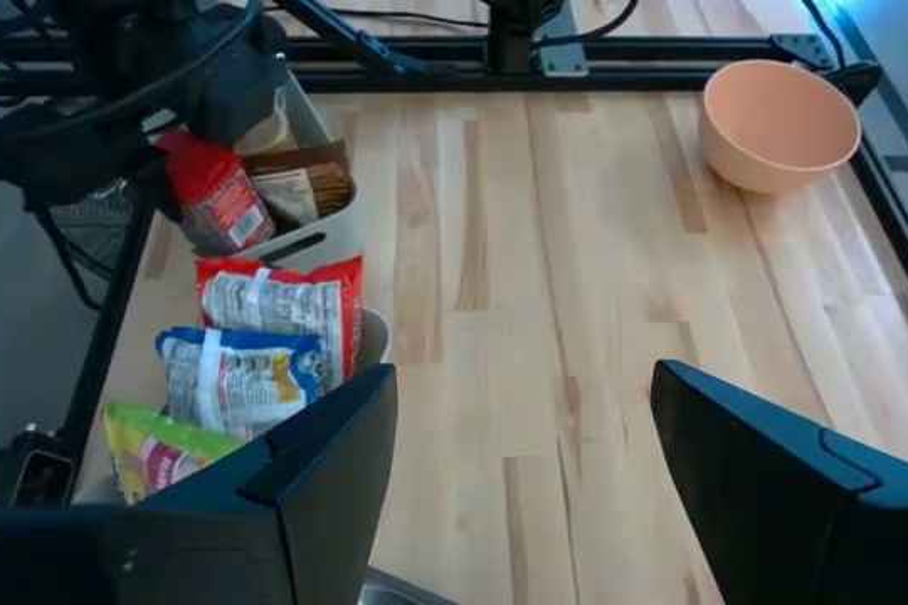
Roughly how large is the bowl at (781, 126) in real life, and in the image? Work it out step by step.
Physical size ≈ 15.1 cm
Edges: (700, 127), (860, 127)
Apparent size = 860 - 700 = 160 px
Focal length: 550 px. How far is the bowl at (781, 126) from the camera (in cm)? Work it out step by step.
Distance from the camera = focal length × physical size / apparent size = 550 × 15.1 / 160 = 51.9 cm
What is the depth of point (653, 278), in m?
0.512
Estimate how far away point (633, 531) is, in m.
0.403
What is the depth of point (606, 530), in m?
0.403
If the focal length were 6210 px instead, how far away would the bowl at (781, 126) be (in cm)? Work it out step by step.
Distance from the camera = focal length × physical size / apparent size = 6210 × 15.1 / 160 = 586.1 cm
